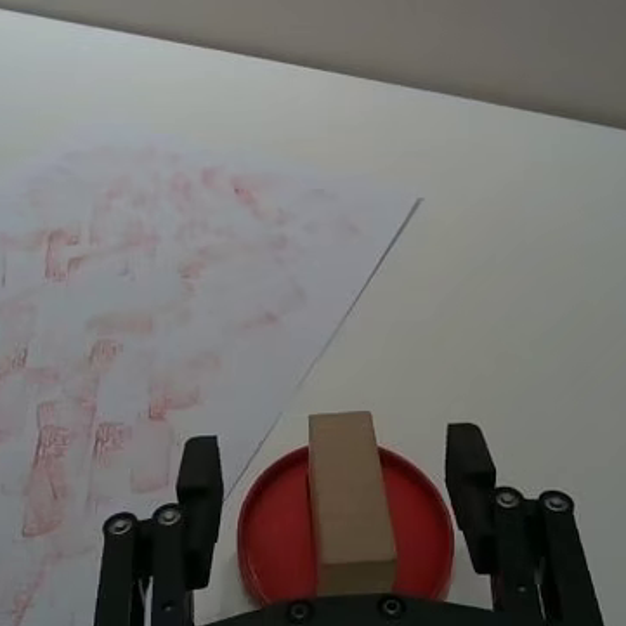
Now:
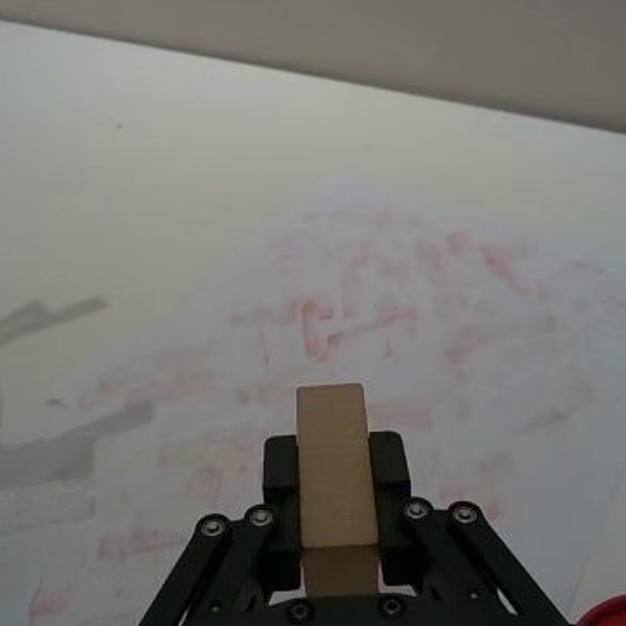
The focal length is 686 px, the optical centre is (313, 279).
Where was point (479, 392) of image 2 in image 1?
[204, 301]
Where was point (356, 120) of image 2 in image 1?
[136, 69]
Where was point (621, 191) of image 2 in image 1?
[369, 131]
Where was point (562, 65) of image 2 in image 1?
[327, 18]
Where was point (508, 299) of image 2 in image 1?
[248, 222]
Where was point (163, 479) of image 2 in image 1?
out of view
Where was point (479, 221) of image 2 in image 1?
[235, 157]
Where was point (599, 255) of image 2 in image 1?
[337, 184]
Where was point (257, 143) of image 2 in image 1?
[32, 89]
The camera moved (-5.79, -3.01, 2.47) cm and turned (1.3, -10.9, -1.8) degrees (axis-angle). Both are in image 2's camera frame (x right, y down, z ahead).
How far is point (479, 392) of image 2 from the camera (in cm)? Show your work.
Match in image 1: (204, 301)
Lens distortion: small
Without the rotation = (204, 301) rotated by (-1.3, 10.9, 1.8) degrees = (334, 315)
Parallax in x = 334 - 479 = -145 px
Pixels from centre = 334 - 313 = 21 px
Depth = (focal length * move right - pixels from centre * move ahead) / parallax = (686 * (-5.79) - 21 * 2.47) / (-145) = (-3971.94 - 51.87) / (-145) = -4023.81 / (-145) = 27.8 cm
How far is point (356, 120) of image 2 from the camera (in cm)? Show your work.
Match in image 1: (136, 69)
Lens distortion: small
Without the rotation = (136, 69) rotated by (-1.3, 10.9, 1.8) degrees = (277, 88)
Parallax in x = 277 - 356 = -79 px
Pixels from centre = 277 - 313 = -36 px
Depth = (focal length * move right - pixels from centre * move ahead) / parallax = (686 * (-5.79) - (-36) * 2.47) / (-79) = (-3971.94 - (-88.92)) / (-79) = -3883.02 / (-79) = 49.2 cm
